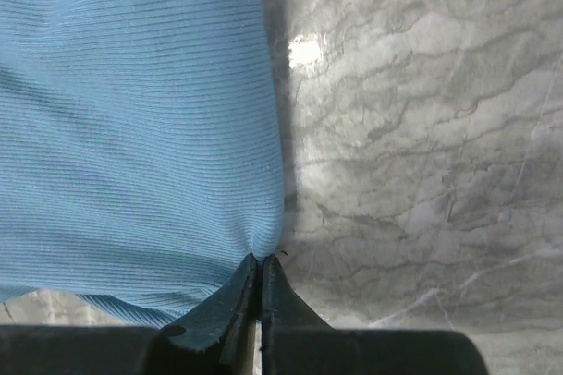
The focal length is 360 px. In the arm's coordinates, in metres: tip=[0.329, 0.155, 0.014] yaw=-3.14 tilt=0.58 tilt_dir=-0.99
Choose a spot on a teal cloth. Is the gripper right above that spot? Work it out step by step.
Teal cloth: at (128, 180)
Going straight down, the gripper lands at: (264, 260)
Gap right in the image: about -0.056 m
Gap up in the image: about 0.032 m
Image right, in the arm's axes = (cos(yaw), sin(yaw)) = (cos(-3.14), sin(-3.14)) = (-1.000, -0.002)
Image up, in the arm's axes = (-sin(yaw), cos(yaw)) = (0.002, -1.000)
Move = gap right * image right + gap up * image up = -0.056 * (-1.000, -0.002) + 0.032 * (0.002, -1.000) = (0.056, -0.032) m
Goal = tip + move = (0.329, 0.155) + (0.056, -0.032) = (0.385, 0.123) m
Distance to move = sqrt(0.056^2 + (-0.032)^2) = 0.064 m
Lined up (within 0.02 m)? 0.064 >= 0.02, so no
